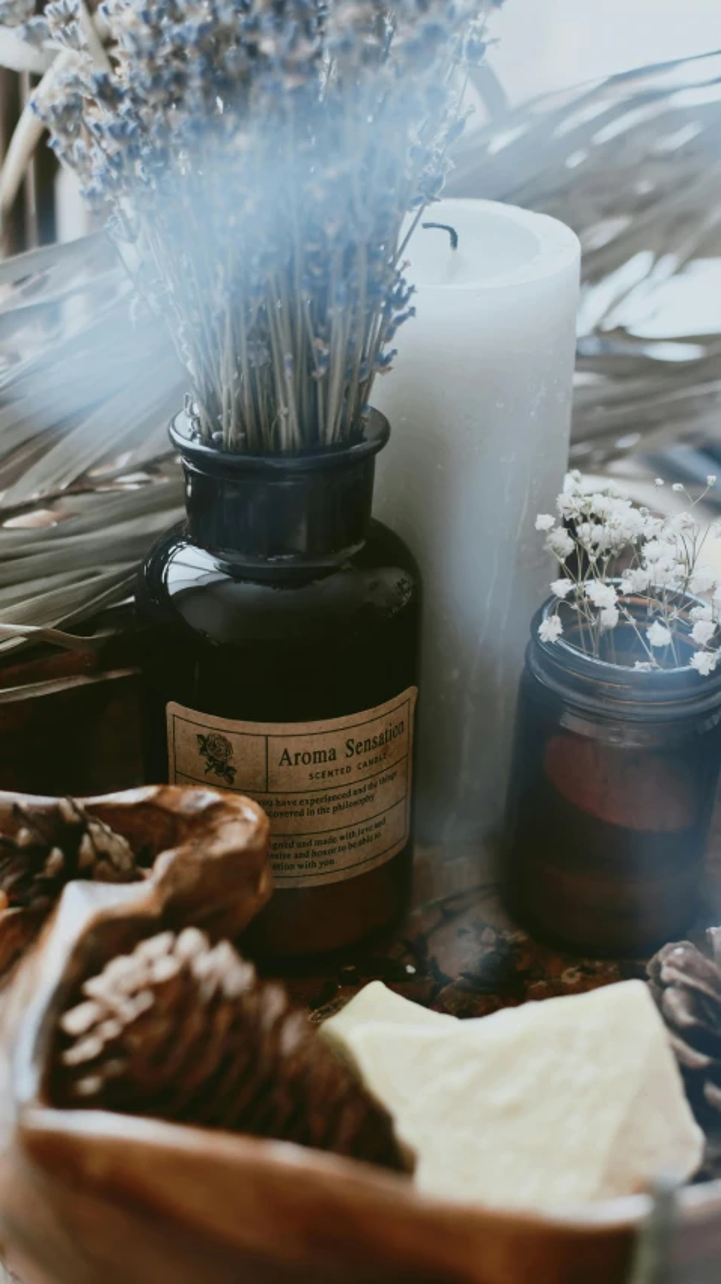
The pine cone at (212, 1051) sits 41 cm from the camera.
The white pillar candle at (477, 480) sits 56 cm from the camera.
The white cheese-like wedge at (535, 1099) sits 43 cm from the camera.
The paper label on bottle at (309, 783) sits 52 cm from the camera.
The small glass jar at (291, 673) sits 51 cm from the camera.
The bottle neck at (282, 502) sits 50 cm from the camera.
